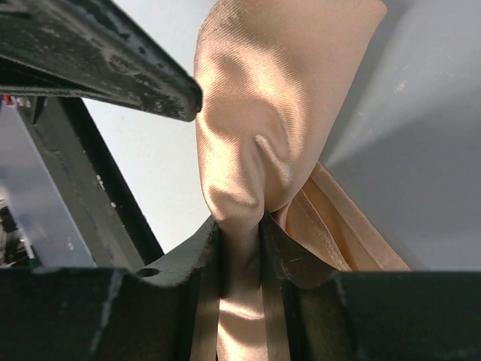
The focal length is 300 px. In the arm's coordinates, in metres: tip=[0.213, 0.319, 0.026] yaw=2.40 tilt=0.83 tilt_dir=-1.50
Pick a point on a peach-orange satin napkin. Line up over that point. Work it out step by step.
Peach-orange satin napkin: at (278, 62)
Where the gripper would land: (254, 208)
Gap right in the picture: about 0.029 m
Gap up in the picture: about 0.072 m
Picture right, in the arm's axes = (cos(yaw), sin(yaw)) = (cos(2.40), sin(2.40)) = (-0.737, 0.675)
Picture up, in the arm's axes = (-sin(yaw), cos(yaw)) = (-0.675, -0.737)
Move = gap right * picture right + gap up * picture up = 0.029 * (-0.737, 0.675) + 0.072 * (-0.675, -0.737) = (-0.070, -0.033) m
New position = tip + move = (0.213, 0.319) + (-0.070, -0.033) = (0.143, 0.286) m
Length of the move = sqrt((-0.070)^2 + (-0.033)^2) = 0.077 m
Lined up before moving (within 0.02 m)? 0.077 >= 0.02, so no
